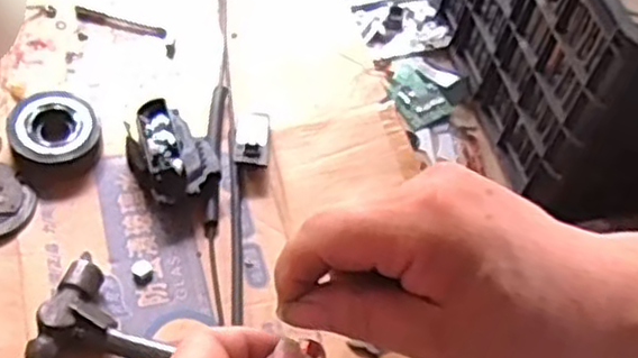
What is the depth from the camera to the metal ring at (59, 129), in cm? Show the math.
Edge pixels: (6, 129), (101, 130)
True size parallel to the image plane ≈ 11.0 cm
Apparent size = √((101 - 6)² + (130 - 129)²) = 95 px
Focal length ≈ 790 px
Depth = focal length · true size / apparent size = 790 · 11.0 / 95 = 91.5 cm
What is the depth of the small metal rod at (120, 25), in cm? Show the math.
Edge pixels: (75, 12), (166, 36)
True size parallel to the image plane ≈ 12.3 cm
Apparent size = √((166 - 75)² + (36 - 12)²) = 94 px
Depth = focal length · true size / apparent size = 790 · 12.3 / 94 = 103.4 cm
